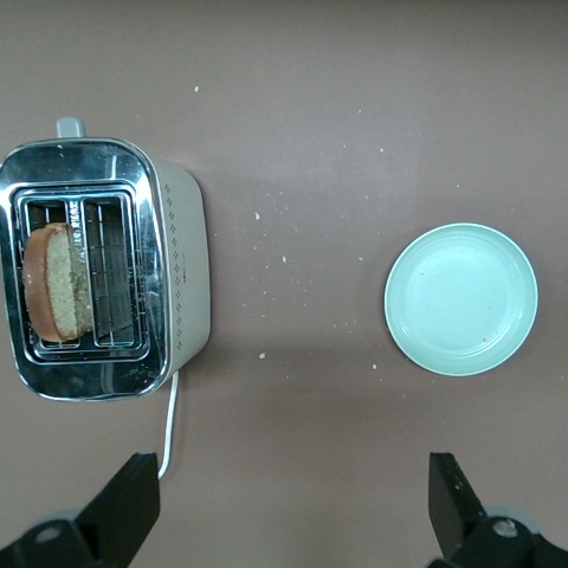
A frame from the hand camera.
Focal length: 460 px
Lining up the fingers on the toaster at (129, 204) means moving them 6.6 inches left and 4.6 inches up.
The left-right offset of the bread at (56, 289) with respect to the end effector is 8.6 inches left.
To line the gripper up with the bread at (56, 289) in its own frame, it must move 1.6 inches up.
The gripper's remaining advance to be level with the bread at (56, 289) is 9.0 inches.
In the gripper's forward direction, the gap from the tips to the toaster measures 10.3 inches.
